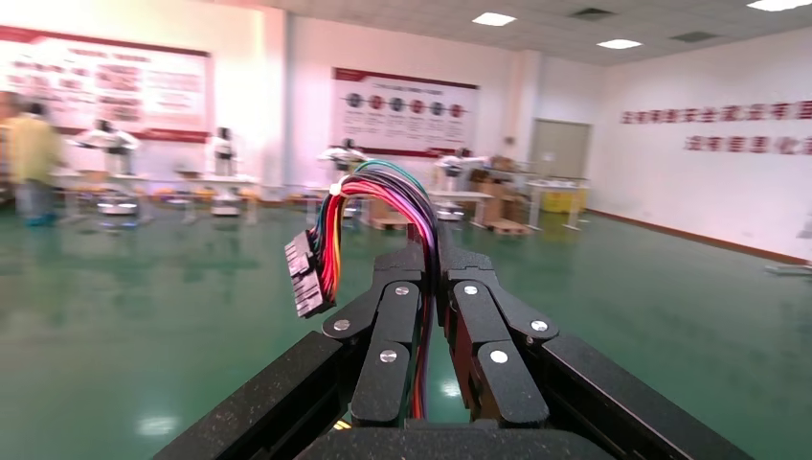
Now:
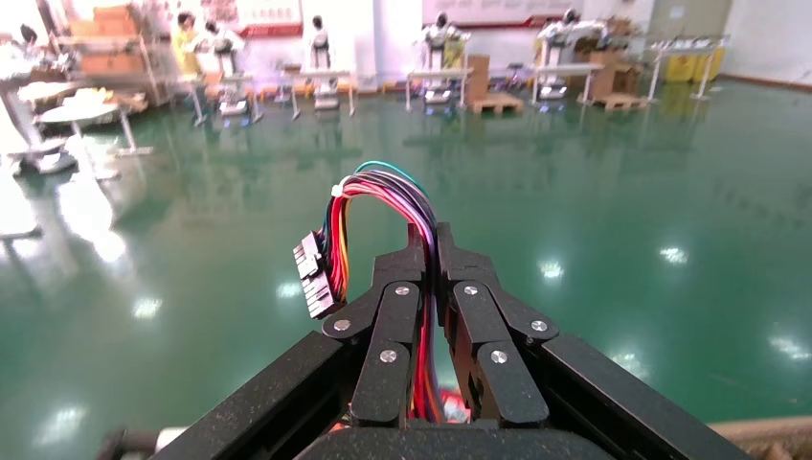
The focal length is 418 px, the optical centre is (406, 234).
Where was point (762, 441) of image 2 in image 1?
out of view
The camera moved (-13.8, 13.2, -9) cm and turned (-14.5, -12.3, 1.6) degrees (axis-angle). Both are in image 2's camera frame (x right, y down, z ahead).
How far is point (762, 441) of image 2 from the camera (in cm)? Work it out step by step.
Same point in image 1: out of view, so can't triangulate
Depth by eye ≈ 54.9 cm
